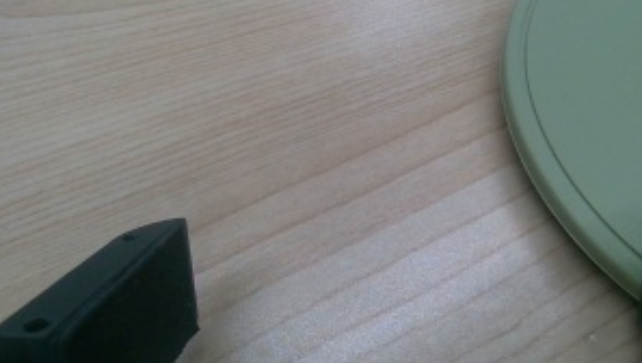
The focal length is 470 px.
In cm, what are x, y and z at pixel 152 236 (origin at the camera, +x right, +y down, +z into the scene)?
(-2.8, 0.9, 8.0)

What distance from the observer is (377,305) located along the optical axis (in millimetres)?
105

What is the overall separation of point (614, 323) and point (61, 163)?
5.60 inches

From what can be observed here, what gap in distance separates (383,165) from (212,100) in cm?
5.2

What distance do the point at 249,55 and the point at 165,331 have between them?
0.092m

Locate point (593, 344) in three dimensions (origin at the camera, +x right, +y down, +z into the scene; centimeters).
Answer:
(6.0, 3.6, 9.7)

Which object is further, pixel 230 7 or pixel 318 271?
pixel 230 7

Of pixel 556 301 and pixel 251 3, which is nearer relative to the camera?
pixel 556 301

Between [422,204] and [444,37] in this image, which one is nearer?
[422,204]

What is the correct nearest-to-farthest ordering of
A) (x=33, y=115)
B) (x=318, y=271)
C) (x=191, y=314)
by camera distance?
(x=191, y=314), (x=318, y=271), (x=33, y=115)

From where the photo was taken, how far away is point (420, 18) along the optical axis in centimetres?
15.1

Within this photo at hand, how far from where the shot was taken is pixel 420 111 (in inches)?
5.19

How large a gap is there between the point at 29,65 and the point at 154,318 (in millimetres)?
108

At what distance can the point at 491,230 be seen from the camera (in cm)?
11.2

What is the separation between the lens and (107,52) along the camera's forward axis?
0.149 metres

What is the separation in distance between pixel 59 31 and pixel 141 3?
0.085ft

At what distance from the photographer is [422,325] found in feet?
0.334

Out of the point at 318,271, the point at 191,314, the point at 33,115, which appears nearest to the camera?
the point at 191,314

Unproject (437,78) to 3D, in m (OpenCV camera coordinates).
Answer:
(0.035, -0.030, 0.138)

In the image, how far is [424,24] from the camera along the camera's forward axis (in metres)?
0.149

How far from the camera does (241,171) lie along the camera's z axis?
125 mm

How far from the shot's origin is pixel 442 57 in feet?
0.465
